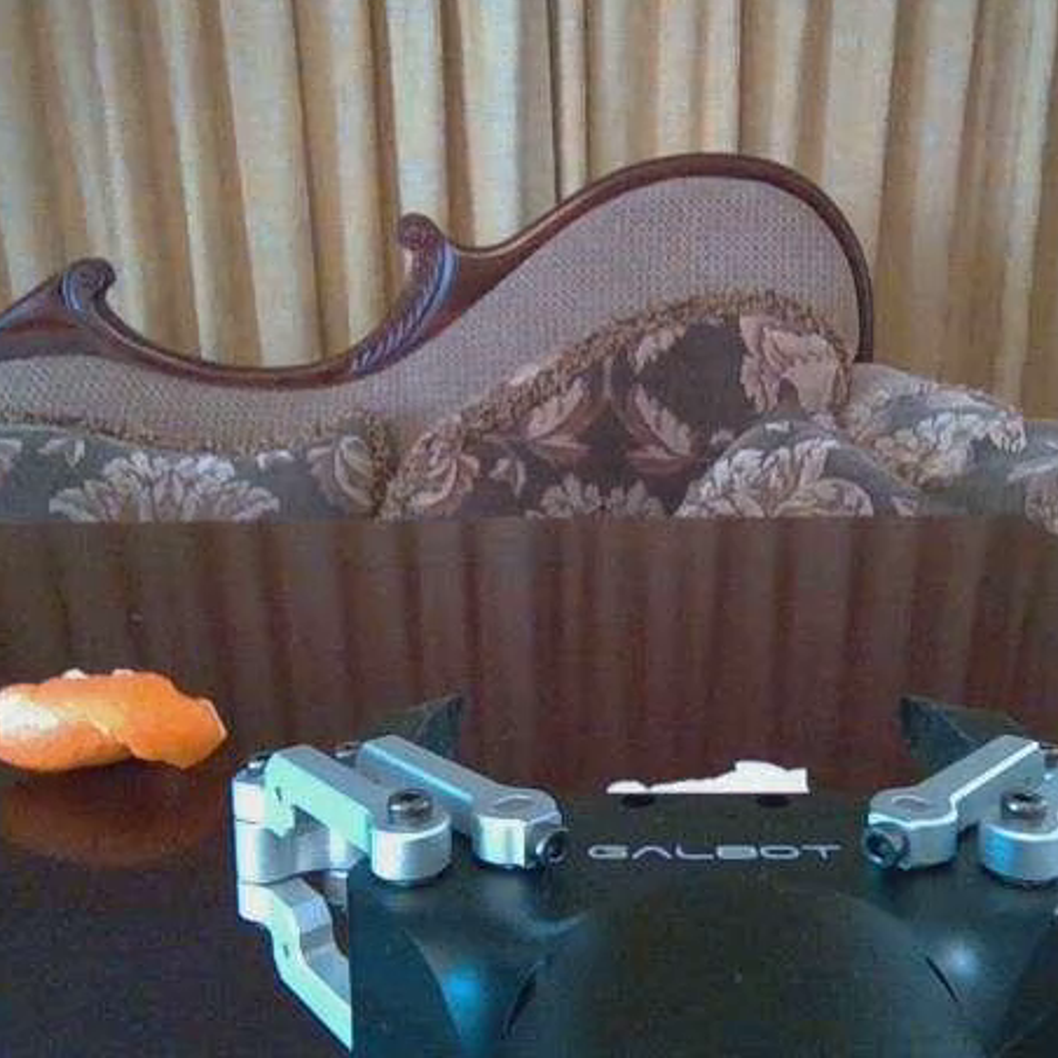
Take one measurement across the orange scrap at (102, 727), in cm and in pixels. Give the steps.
Actual size ~ 2.6 cm
Edges: (102, 675), (102, 766)
Size in the image = 766 - 675 = 91 px
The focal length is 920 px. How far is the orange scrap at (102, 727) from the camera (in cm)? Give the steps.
Distance = focal length * actual size / size in the image = 920 * 2.6 / 91 = 26.3 cm
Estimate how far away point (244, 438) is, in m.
1.514
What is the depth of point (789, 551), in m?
0.464
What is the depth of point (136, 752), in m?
0.262
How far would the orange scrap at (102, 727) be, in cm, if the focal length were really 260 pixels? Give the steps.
Distance = focal length * actual size / size in the image = 260 * 2.6 / 91 = 7.4 cm
